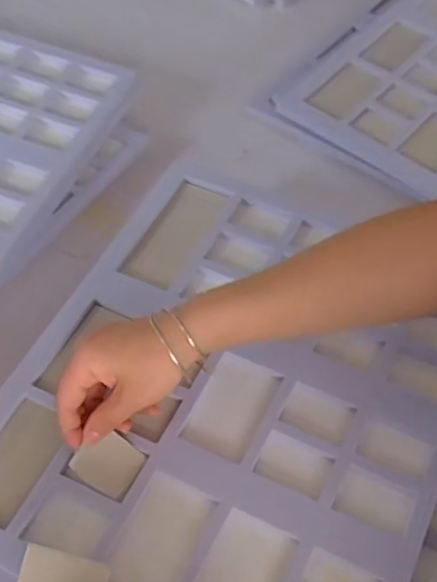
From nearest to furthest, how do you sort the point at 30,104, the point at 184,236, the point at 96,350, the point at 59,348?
the point at 96,350, the point at 59,348, the point at 184,236, the point at 30,104

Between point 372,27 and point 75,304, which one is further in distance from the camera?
point 372,27

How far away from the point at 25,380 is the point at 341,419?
0.26 m

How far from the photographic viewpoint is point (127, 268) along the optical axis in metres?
0.56

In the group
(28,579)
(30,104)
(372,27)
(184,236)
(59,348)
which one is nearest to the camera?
(28,579)

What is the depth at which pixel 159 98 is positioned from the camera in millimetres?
813

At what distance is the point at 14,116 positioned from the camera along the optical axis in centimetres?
73.2

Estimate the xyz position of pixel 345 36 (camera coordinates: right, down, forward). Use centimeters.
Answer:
(17.0, -33.1, 89.7)

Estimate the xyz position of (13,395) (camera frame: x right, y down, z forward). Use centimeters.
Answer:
(-17.0, 8.8, 47.8)

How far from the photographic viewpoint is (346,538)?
0.40m

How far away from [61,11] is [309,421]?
40.63 inches

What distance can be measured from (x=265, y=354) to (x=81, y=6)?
0.94 metres

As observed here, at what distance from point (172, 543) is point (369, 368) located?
222mm

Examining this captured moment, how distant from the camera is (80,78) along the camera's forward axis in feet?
2.53

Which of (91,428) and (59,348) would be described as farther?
(59,348)

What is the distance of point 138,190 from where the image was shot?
0.68 meters

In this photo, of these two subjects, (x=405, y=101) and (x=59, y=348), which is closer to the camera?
(x=59, y=348)

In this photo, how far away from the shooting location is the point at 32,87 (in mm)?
759

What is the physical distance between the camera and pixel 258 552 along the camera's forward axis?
401 mm

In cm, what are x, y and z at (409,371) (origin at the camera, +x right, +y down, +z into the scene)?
(16.1, 7.0, 50.0)

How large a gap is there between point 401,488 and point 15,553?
28.8 centimetres

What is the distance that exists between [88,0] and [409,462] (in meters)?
1.05

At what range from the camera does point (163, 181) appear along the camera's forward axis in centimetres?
63.5
